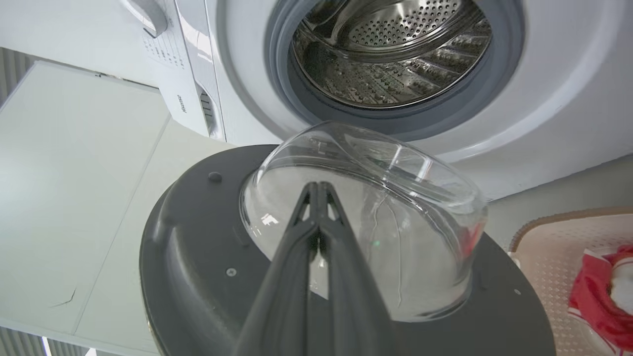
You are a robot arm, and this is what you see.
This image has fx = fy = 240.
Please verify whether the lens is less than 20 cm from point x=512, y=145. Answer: no
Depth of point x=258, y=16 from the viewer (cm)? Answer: 30.0 cm
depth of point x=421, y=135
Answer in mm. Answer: 466 mm
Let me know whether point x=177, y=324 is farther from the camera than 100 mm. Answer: yes
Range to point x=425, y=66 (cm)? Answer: 63.3 cm
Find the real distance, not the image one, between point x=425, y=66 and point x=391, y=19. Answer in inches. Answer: 6.0 in
